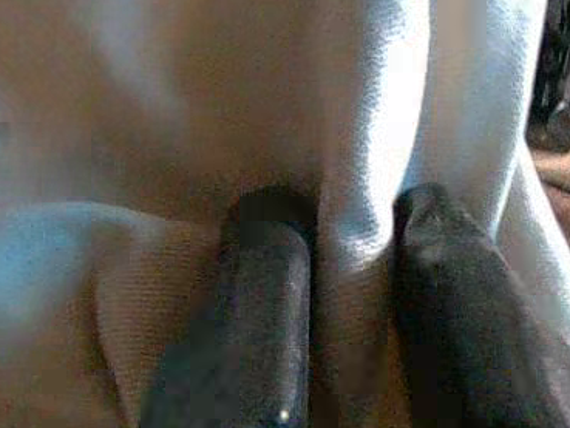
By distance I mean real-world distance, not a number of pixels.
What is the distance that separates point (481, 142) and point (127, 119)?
57 mm

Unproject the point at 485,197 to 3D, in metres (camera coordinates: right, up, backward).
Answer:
(0.030, 0.002, -0.093)

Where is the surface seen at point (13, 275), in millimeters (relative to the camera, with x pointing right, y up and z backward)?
(-40, -9, -94)

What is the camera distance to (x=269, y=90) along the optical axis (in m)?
0.094

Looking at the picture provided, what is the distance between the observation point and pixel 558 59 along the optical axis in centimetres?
15.4

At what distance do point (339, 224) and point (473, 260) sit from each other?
0.016 metres

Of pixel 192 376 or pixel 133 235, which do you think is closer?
pixel 192 376

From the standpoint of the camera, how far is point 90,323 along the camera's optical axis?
3.67 inches

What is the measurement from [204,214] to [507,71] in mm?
50

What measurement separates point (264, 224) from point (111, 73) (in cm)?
4.3

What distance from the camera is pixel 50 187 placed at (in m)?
0.102

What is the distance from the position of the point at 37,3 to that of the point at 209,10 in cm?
3.2

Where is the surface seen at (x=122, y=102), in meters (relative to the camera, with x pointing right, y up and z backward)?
(-0.027, 0.019, -0.104)

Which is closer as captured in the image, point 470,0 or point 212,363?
point 212,363

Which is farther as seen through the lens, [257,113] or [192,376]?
[257,113]

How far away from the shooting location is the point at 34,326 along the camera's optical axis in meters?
0.093

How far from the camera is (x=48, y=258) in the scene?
96 millimetres

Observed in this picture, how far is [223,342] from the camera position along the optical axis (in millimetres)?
64

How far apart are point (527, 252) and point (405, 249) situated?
0.030 metres

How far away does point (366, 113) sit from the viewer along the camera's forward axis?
8.0 cm

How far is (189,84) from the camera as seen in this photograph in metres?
0.102
